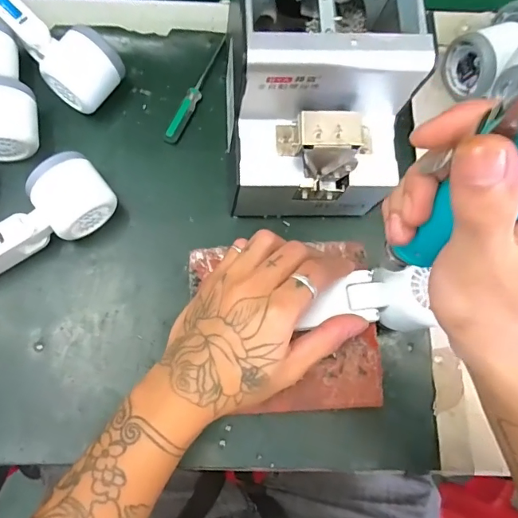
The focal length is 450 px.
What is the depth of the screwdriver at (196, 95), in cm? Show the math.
Opposite edges: (226, 36), (168, 143)
Physical size across the line of sight ≈ 11.8 cm
Apparent size = √((226 − 168)² + (143 − 36)²) = 122 px
Distance = focal length × physical size ÷ apparent size = 450 × 11.8 ÷ 122 = 43.5 cm
